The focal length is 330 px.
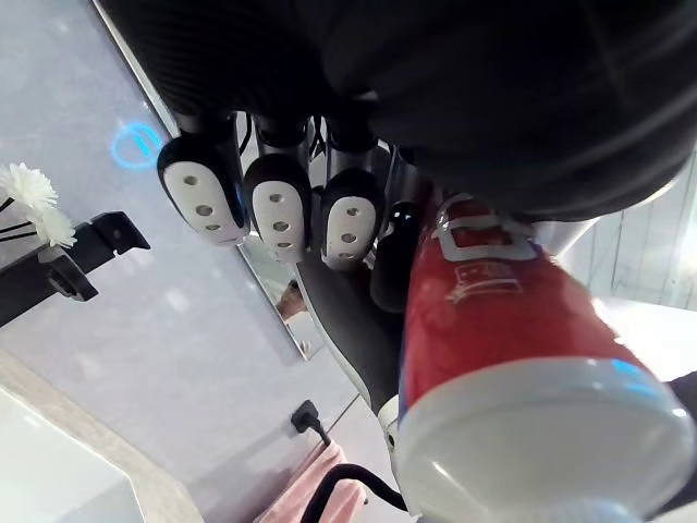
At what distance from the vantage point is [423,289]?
0.077m

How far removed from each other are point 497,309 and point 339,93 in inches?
2.04

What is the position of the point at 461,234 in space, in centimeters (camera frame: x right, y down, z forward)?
(2.7, -0.9, 8.4)

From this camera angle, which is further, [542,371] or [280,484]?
[280,484]

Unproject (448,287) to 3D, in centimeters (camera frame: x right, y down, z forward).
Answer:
(2.0, 0.4, 7.2)

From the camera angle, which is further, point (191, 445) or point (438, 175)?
point (191, 445)

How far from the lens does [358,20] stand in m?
0.047

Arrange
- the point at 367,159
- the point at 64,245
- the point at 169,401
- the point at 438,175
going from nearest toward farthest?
the point at 438,175, the point at 367,159, the point at 64,245, the point at 169,401

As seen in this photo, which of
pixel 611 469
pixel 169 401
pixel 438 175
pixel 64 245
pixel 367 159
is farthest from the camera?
pixel 169 401

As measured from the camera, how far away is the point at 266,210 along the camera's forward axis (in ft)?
0.323

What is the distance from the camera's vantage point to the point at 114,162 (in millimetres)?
497

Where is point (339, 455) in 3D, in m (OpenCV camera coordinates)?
(-0.041, 0.460, 0.808)

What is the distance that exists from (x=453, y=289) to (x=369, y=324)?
7.2cm

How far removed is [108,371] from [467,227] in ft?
2.062

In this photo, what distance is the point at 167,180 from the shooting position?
0.291 ft

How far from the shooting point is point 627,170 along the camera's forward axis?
54 mm

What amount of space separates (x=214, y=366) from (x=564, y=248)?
668 mm

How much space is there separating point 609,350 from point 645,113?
3.5 centimetres

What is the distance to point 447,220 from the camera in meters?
0.093

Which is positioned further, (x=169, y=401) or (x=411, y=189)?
(x=169, y=401)

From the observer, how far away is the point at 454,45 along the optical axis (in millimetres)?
44

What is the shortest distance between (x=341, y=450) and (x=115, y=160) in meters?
0.772

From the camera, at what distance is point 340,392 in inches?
32.21
